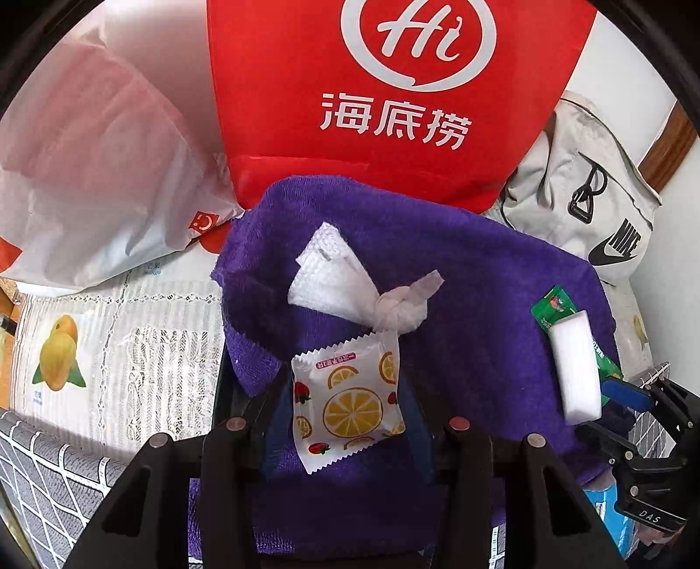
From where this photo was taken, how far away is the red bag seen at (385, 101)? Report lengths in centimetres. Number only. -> 12.3
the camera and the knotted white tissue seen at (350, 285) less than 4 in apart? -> no
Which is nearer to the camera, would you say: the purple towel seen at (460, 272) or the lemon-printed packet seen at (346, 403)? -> lemon-printed packet
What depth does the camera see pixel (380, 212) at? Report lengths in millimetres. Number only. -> 178
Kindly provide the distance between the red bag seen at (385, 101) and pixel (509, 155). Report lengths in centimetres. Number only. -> 10.5
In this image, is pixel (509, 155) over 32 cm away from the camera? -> no
